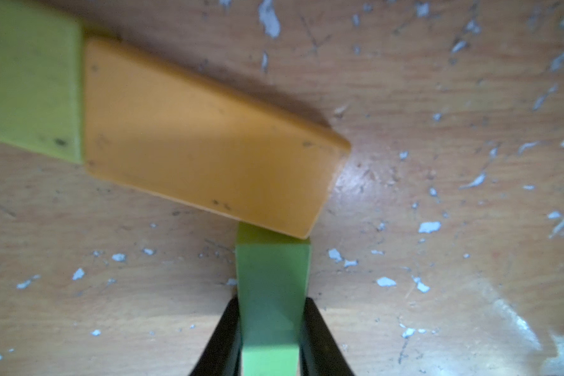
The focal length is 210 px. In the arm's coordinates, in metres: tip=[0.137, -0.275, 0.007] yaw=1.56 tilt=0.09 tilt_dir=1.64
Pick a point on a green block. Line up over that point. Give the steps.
Green block: at (273, 262)
Where the gripper would land: (267, 308)
Error right in the image ≈ 0.001 m
Error up in the image ≈ 0.037 m
Image right, in the arm's axes = (cos(yaw), sin(yaw)) = (cos(1.56), sin(1.56)) = (0.011, 1.000)
Image up, in the arm's axes = (-sin(yaw), cos(yaw)) = (-1.000, 0.011)
Move = error right × image right + error up × image up = 0.001 × (0.011, 1.000) + 0.037 × (-1.000, 0.011) = (-0.037, 0.001) m
Target = tip + move = (0.137, -0.275) + (-0.037, 0.001) = (0.100, -0.274) m
Distance to move = √((-0.037)² + 0.001²) = 0.037 m
Lined up before the move (within 0.02 m)? 0.037 ≥ 0.02, so no
